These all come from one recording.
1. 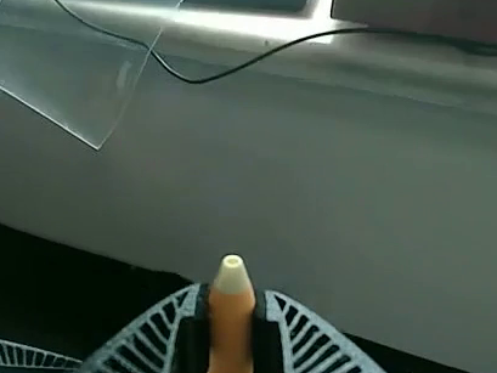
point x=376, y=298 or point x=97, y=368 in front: point x=97, y=368
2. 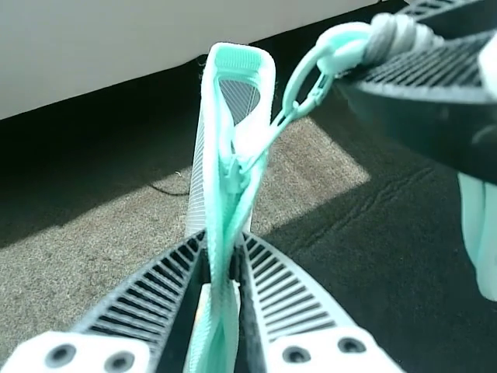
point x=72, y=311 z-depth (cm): 30.9
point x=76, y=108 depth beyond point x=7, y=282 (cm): 13.5
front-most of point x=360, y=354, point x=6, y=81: point x=360, y=354
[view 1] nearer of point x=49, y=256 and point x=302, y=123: point x=302, y=123
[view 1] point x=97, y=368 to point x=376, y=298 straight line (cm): 41.7
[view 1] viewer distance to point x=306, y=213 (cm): 47.7
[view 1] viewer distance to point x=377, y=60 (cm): 38.9
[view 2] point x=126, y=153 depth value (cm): 41.7
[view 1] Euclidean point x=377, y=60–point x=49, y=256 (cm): 39.7
